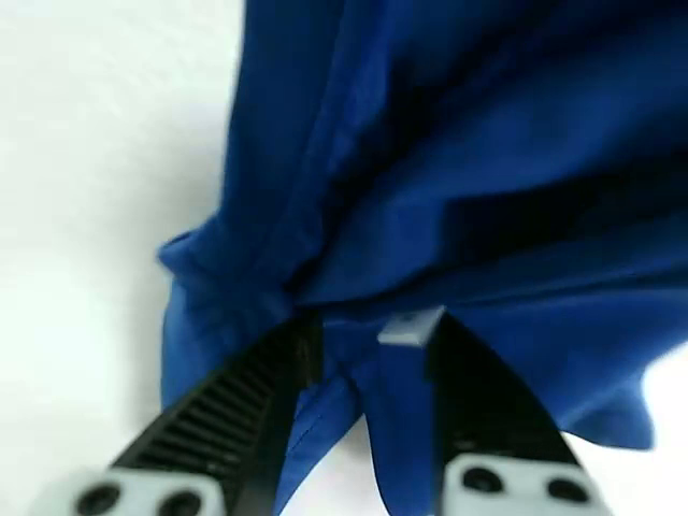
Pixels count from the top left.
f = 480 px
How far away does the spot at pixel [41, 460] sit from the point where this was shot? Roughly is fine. roughly 20 centimetres
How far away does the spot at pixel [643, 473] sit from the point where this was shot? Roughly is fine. roughly 20 centimetres
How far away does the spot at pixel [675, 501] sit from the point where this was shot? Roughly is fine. roughly 20 centimetres
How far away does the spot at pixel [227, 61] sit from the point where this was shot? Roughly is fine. roughly 16 centimetres
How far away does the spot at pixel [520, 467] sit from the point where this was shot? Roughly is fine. roughly 8 centimetres
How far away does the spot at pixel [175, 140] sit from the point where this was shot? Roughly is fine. roughly 17 centimetres
